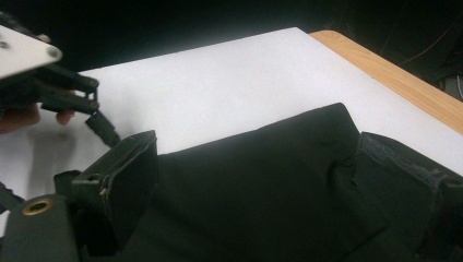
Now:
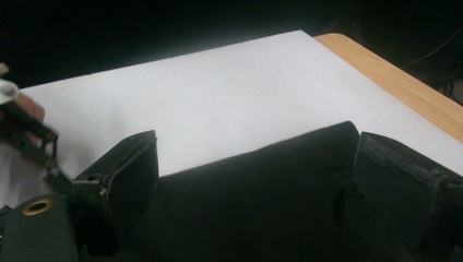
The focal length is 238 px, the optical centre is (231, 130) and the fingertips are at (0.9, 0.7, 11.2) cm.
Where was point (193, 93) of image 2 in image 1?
[197, 82]
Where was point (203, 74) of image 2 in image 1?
[206, 66]
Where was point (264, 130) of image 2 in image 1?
[263, 112]
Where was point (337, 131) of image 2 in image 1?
[330, 111]
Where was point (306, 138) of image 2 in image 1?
[301, 117]
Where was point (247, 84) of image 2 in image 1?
[247, 74]
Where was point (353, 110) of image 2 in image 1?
[344, 95]
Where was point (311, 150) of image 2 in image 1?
[305, 128]
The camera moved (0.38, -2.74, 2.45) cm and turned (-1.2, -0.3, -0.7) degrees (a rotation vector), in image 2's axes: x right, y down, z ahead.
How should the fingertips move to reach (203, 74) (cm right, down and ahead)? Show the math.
Match in image 1: (206, 66)
Lens distortion: small
Without the rotation = (206, 66) rotated by (1.2, 0.3, 0.7) degrees = (208, 60)
Shift in y = 60 - 74 = -14 px
Pixels from centre = 60 - 130 = -70 px
Depth = (focal length × move down - pixels from centre × move ahead) / shift = (238 × (-2.74) - (-70) × 2.45) / (-14) = (-652.12 - (-171.5)) / (-14) = -480.62 / (-14) = 34.3 cm
Right of the camera = (x - centre x) × depth / focal length = (203 - 231) × 34.3 / 238 = -4.0 cm
Down from the camera = (y - centre y) × depth / focal length = (74 - 130) × 34.3 / 238 = -8.1 cm
From the fingertips = (right, down, depth) - fingertips = (-4.0, -8.1, 34.3) - (0.9, 0.7, 11.2) = (-4.9, -8.8, 23.1) cm
Is that point where the fingertips would close? no
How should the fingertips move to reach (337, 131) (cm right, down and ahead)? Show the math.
Match in image 1: (330, 111)
Lens distortion: small
Without the rotation = (330, 111) rotated by (1.2, 0.3, 0.7) degrees = (332, 107)
Shift in y = 107 - 131 = -24 px
Pixels from centre = 107 - 130 = -23 px
Depth = (focal length × move down - pixels from centre × move ahead) / shift = (238 × (-2.74) - (-23) × 2.45) / (-24) = (-652.12 - (-56.35)) / (-24) = -595.77 / (-24) = 24.8 cm
Right of the camera ≈ 11.2 cm
Down from the camera ≈ 0.1 cm
From the fingertips = (right, down, depth) - fingertips = (11.2, 0.1, 24.8) - (0.9, 0.7, 11.2) = (10.3, -0.6, 13.6) cm
Is that point where the fingertips would close? no
